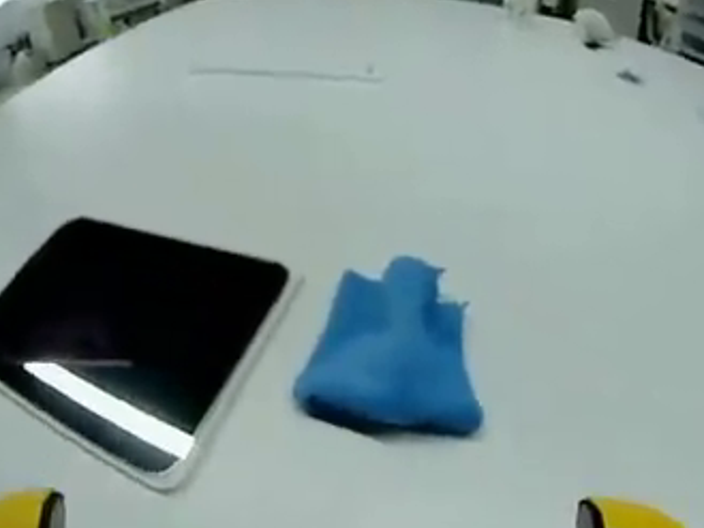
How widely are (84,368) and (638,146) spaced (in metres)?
0.583

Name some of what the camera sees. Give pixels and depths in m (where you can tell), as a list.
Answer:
- mirror [129,334]
- worktop [553,184]: 0.375 m
- cleaning cloth [394,349]: 0.230 m

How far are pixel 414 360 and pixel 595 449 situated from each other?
11.6 cm

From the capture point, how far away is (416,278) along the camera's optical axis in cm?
25.8

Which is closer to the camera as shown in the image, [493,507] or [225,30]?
[493,507]

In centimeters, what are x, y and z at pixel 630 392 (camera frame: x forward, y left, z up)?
(22.8, -17.1, -7.2)

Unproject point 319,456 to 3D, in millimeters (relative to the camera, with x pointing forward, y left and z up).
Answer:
(210, 15, -96)

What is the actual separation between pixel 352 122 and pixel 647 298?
12.74 inches

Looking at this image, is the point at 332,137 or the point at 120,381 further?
the point at 332,137

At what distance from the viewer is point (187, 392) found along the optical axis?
0.752 feet

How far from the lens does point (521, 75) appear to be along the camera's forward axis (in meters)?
0.570

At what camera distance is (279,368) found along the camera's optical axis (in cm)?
24.7

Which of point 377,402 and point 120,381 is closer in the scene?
point 377,402

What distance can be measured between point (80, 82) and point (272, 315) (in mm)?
709

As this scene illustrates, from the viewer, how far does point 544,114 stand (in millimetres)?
482

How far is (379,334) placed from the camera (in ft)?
0.788

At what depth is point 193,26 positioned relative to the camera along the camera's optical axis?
2.798ft

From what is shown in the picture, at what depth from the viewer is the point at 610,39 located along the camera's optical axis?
0.775m
